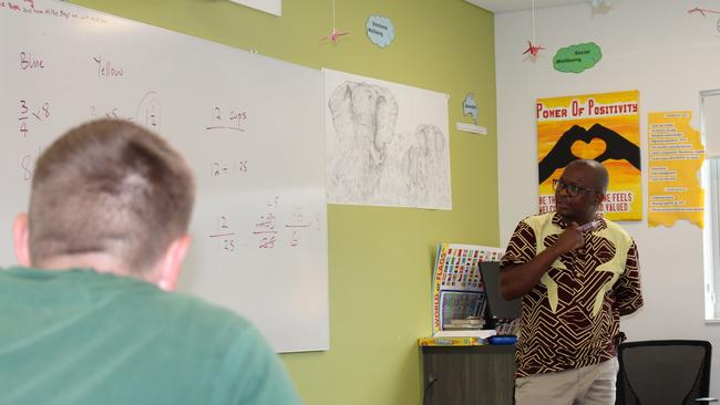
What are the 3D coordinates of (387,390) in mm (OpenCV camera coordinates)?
(133, 918, 4652)

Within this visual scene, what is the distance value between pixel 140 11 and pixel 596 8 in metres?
3.02

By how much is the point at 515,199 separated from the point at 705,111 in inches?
45.5

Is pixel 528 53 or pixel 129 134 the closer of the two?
pixel 129 134

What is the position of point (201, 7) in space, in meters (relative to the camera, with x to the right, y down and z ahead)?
(-0.61, -0.75, 3.67)

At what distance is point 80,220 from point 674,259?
471 cm

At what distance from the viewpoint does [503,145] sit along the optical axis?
18.6ft

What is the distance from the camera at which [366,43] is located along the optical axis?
15.3 ft

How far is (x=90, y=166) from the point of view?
97cm

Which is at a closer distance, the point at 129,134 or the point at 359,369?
the point at 129,134

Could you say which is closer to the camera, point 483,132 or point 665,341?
point 665,341

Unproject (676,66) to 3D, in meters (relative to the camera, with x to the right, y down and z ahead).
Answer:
(1.76, -0.75, 5.29)

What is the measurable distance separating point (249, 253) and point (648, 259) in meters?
2.54

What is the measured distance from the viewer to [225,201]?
366 centimetres

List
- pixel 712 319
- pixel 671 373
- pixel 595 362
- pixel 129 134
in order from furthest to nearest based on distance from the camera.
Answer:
pixel 712 319
pixel 671 373
pixel 595 362
pixel 129 134

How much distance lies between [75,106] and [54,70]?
0.14 m

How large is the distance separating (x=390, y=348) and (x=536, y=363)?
1470mm

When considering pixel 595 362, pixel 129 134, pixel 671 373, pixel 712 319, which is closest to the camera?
pixel 129 134

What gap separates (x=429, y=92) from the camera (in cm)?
510

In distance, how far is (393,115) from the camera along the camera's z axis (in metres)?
4.80

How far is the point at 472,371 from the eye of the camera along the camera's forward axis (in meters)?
4.70

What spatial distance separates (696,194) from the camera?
17.1 ft

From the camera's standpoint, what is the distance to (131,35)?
3322 millimetres
